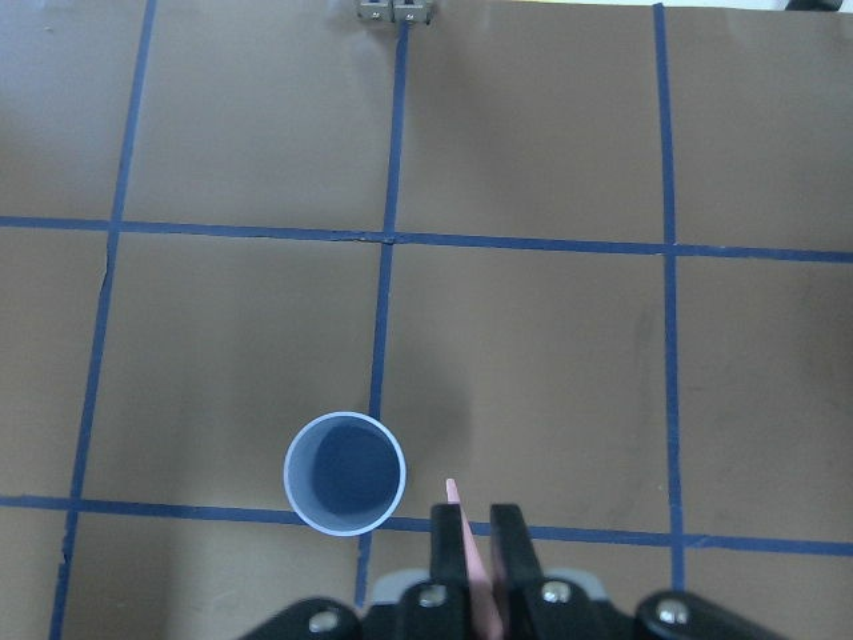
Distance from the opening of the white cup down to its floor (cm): 10.5 centimeters
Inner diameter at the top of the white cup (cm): 7.3 centimeters
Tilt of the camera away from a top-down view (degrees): 11°
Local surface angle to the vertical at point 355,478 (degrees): 88°
